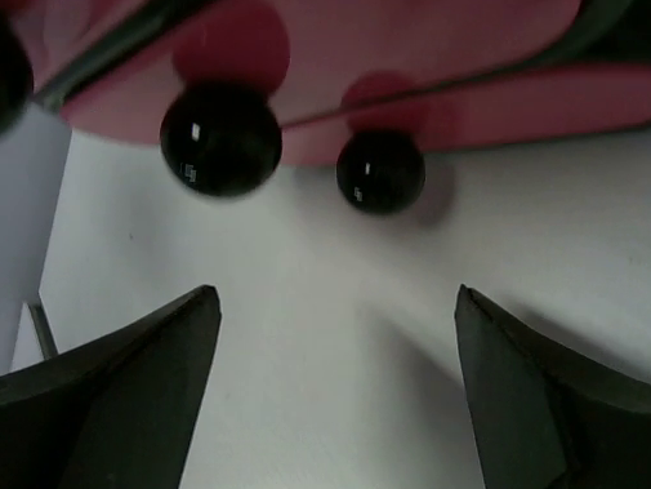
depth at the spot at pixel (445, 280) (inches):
7.4
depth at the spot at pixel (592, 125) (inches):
5.4
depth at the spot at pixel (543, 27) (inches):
3.4
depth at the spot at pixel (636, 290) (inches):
5.3
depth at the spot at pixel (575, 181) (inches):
5.9
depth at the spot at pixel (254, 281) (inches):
11.3
